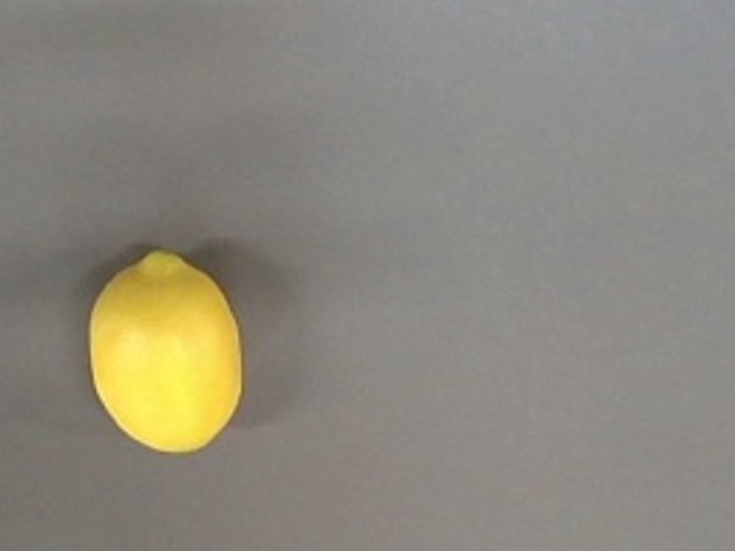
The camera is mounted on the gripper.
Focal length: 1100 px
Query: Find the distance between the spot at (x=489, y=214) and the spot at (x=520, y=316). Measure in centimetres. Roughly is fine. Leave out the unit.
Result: 5
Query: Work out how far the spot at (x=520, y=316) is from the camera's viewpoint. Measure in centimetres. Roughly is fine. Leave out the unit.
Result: 52
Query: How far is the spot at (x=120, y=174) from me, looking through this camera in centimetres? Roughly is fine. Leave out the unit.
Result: 49
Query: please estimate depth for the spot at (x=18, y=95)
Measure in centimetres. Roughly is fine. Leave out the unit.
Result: 48
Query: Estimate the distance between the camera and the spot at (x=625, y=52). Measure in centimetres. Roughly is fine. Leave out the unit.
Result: 48
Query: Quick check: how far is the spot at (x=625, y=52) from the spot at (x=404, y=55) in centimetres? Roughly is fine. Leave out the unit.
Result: 10
